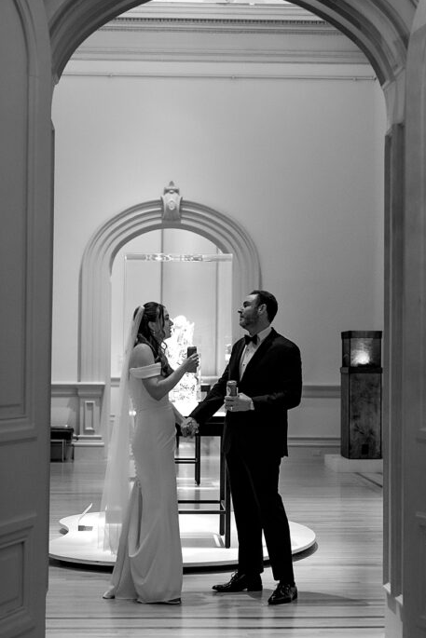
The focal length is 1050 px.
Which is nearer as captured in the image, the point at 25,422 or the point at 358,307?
the point at 25,422

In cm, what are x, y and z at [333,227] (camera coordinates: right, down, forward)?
(160, -121, 1382)

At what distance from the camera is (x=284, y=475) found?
12162mm

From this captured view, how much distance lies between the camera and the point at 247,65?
1382 cm

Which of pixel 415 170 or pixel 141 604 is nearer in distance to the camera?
pixel 415 170

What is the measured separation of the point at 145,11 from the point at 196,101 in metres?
1.33

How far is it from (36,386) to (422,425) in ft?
5.39

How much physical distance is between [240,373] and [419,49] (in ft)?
7.99

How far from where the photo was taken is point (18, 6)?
4222mm

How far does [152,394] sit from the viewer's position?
620cm

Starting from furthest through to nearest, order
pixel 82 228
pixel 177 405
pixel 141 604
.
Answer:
pixel 82 228, pixel 177 405, pixel 141 604

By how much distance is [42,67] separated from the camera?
175 inches

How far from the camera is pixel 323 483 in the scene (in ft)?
37.6

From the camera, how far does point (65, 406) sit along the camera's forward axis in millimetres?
13571

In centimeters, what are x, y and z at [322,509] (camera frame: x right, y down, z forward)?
(100, 174, 971)

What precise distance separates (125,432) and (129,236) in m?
7.34

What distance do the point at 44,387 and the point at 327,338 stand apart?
9.59m

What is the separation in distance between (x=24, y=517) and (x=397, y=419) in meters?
1.82

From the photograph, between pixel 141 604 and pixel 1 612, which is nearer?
pixel 1 612

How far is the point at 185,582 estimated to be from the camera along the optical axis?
22.0ft

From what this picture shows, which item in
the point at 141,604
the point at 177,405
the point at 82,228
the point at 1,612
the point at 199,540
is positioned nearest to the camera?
the point at 1,612

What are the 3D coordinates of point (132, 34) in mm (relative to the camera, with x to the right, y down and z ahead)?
(-1064, -3765, 13727)

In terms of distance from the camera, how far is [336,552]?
7.63 metres
